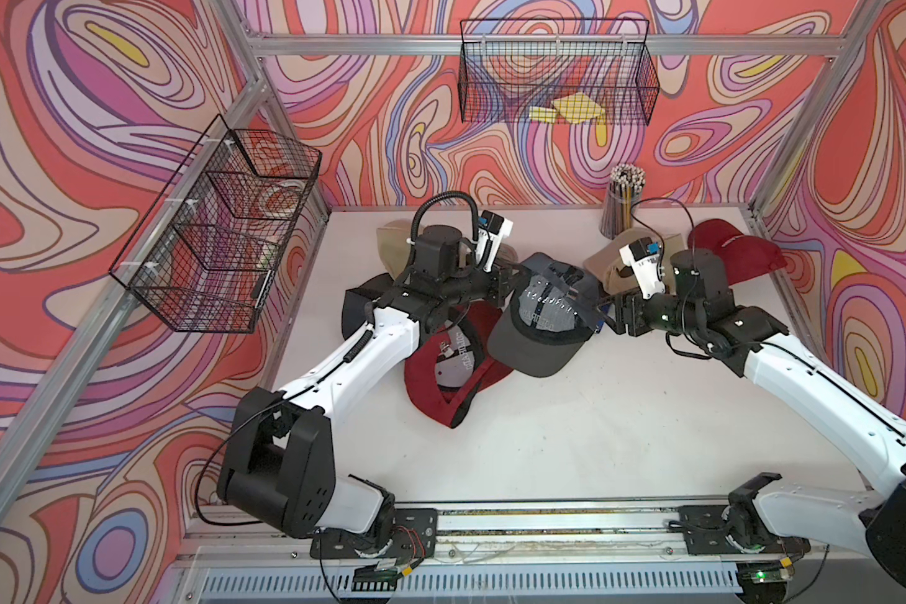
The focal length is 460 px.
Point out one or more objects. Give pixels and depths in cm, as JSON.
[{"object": "yellow sticky notes", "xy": [575, 107], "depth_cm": 92.3}, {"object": "pencil cup with pencils", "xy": [623, 194], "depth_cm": 104.6}]
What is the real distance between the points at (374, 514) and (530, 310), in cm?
44.5
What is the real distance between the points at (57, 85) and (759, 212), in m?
1.42
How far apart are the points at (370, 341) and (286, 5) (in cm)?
71.3
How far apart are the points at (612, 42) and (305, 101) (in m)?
0.68
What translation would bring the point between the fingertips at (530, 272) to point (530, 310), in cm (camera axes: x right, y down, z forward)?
0.3, 8.3, 12.5
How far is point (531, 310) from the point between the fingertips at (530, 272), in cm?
15.0
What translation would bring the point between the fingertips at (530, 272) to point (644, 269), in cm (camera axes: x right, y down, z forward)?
17.8, -0.8, -8.8
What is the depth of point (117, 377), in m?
0.64
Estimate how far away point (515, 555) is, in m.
0.74
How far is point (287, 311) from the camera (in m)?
1.08
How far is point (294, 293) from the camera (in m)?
1.12
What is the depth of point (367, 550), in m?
0.68
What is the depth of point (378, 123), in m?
1.07
